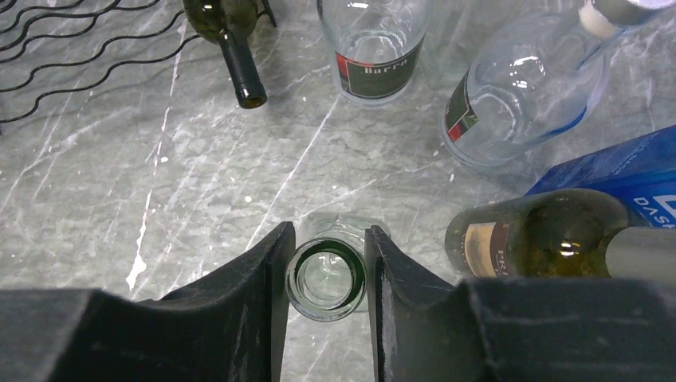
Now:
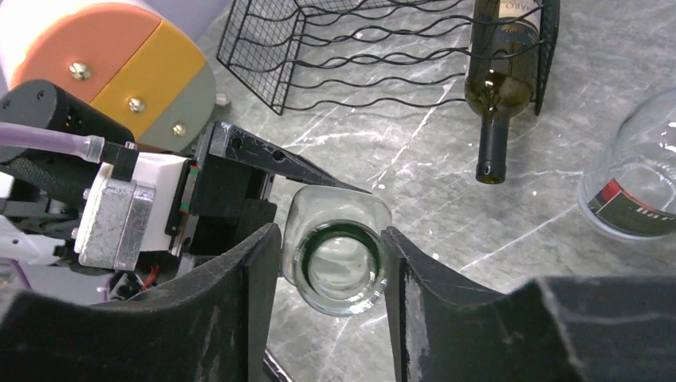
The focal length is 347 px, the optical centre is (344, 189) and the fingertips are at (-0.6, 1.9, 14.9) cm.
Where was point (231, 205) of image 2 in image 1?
out of view
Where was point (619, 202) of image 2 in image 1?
[353, 72]
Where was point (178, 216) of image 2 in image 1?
out of view
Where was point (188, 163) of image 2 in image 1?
out of view
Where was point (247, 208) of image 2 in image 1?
out of view
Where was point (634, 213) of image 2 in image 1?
[367, 76]
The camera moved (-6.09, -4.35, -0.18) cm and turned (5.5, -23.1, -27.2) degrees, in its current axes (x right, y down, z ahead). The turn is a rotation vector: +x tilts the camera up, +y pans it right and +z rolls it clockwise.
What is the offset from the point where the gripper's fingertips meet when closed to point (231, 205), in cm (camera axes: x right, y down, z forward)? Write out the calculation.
Match in image 1: out of view, so can't triangulate
Depth by eye ≈ 23.8 cm
Right of the camera = (x - centre x) · depth / focal length = (231 - 344) · 23.8 / 347 = -7.8 cm
Down from the camera = (y - centre y) · depth / focal length = (205 - 189) · 23.8 / 347 = 1.1 cm
Offset = (right, down, depth) - fingertips = (-7.8, 1.1, 23.8) - (-0.6, 1.9, 14.9) = (-7.2, -0.8, 8.9) cm
If I closed now, would that point be between the fingertips? no
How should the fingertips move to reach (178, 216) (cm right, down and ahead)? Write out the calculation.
Match in image 1: out of view, so can't triangulate
Depth by eye ≈ 21.0 cm
Right of the camera = (x - centre x) · depth / focal length = (178 - 344) · 21.0 / 347 = -10.0 cm
Down from the camera = (y - centre y) · depth / focal length = (216 - 189) · 21.0 / 347 = 1.6 cm
Offset = (right, down, depth) - fingertips = (-10.0, 1.6, 21.0) - (-0.6, 1.9, 14.9) = (-9.4, -0.3, 6.1) cm
If I closed now, would that point be between the fingertips? no
